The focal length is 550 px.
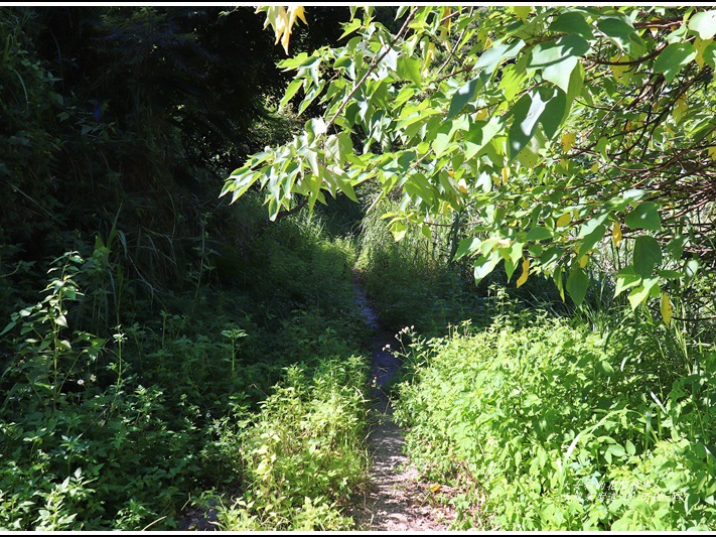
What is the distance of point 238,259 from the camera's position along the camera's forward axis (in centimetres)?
583

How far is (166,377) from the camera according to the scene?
142 inches

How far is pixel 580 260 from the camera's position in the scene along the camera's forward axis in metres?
1.87

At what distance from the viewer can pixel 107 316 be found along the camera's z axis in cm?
364

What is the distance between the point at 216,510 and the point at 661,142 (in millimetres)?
2919

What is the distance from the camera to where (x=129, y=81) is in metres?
4.74

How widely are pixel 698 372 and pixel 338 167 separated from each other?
2190 millimetres

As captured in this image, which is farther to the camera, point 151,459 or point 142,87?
point 142,87

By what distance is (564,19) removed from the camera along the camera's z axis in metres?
1.14

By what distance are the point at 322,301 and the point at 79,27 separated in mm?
3600

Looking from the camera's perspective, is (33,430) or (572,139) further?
(33,430)

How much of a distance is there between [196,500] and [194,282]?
2.65 metres

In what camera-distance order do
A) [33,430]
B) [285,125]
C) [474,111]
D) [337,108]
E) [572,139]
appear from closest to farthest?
[474,111], [337,108], [572,139], [33,430], [285,125]

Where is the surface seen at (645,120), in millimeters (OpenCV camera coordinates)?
(1434, -739, 2745)

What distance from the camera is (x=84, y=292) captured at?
3.71 metres

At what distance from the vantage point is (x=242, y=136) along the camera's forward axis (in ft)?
20.0

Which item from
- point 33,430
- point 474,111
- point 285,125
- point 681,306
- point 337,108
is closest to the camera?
point 474,111

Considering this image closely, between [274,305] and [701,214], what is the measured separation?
395 cm

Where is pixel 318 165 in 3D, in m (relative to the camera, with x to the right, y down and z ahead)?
(-0.11, -0.29, 1.55)

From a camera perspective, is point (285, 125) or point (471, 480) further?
point (285, 125)

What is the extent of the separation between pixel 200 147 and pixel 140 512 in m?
4.45

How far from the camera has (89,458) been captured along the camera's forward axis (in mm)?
2683

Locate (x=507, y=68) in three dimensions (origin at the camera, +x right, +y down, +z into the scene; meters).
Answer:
(0.38, -0.51, 1.41)
